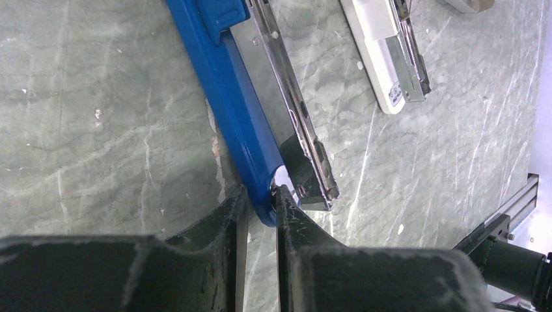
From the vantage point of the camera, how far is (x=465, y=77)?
30.4 cm

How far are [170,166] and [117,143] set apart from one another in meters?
0.024

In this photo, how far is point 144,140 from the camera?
0.124 metres

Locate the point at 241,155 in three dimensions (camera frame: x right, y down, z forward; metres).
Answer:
(-0.016, -0.001, 0.135)

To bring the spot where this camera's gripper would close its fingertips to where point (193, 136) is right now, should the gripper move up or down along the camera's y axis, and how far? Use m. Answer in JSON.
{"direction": "up", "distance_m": 0.028}

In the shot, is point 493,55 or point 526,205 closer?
point 493,55

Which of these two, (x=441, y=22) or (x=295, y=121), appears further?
(x=441, y=22)

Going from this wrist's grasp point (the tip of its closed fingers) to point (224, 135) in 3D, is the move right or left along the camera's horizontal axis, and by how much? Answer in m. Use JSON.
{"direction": "left", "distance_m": 0.019}

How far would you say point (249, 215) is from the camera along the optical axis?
0.529ft

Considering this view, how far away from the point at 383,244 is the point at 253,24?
21.8 cm

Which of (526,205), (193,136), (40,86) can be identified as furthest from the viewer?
(526,205)

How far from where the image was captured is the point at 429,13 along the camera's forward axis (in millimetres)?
244

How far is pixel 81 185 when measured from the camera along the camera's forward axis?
112 mm

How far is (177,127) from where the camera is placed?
0.431 feet

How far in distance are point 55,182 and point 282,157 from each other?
3.71 inches

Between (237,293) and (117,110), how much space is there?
0.087 metres

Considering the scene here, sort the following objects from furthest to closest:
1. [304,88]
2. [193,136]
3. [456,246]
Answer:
[456,246] > [304,88] > [193,136]

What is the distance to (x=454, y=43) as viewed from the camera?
0.278 metres

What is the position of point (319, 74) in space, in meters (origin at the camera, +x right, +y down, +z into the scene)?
(0.028, -0.053, 0.179)

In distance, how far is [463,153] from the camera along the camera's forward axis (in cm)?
32.8

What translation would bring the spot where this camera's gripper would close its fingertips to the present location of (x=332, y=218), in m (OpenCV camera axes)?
(0.048, 0.027, 0.056)

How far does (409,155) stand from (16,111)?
0.266 meters

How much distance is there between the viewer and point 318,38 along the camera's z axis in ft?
0.572

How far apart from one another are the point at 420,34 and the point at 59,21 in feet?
0.835

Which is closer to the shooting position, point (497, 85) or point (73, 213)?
point (73, 213)

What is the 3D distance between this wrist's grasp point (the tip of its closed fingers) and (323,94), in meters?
0.077

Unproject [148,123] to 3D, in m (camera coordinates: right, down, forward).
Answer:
(-0.056, -0.015, 0.124)
